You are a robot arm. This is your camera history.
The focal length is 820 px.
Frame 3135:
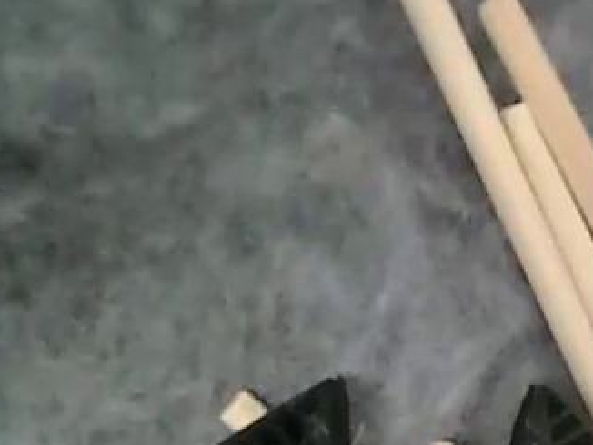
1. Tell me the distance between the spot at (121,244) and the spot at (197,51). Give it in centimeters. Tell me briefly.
About 3 cm, straight-line.
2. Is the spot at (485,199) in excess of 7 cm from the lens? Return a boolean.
true
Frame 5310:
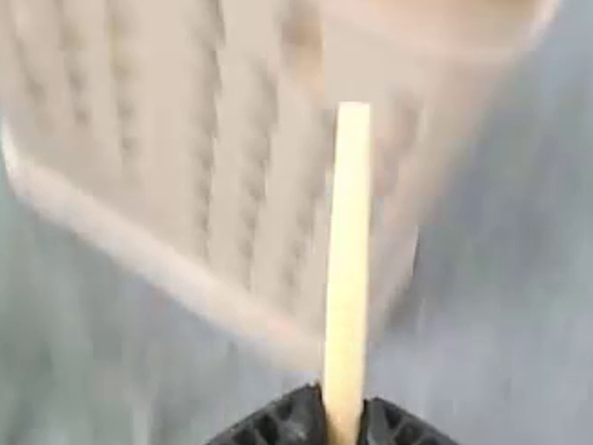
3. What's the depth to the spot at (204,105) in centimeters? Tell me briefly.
About 21 cm.
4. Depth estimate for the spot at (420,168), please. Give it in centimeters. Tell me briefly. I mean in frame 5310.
Roughly 19 cm from the viewpoint.
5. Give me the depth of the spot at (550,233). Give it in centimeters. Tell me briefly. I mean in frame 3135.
It's about 12 cm away.
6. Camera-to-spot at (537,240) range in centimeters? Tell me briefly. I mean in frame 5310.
The spot at (537,240) sits about 32 cm away.
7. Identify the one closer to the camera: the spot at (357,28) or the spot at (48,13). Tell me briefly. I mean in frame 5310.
Pretty sure it's the spot at (357,28).
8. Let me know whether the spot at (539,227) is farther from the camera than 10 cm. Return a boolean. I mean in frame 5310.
true
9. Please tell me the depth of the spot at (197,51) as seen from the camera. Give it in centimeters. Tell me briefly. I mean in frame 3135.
Around 11 cm.
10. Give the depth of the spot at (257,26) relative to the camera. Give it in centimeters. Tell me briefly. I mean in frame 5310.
About 18 cm from the camera.
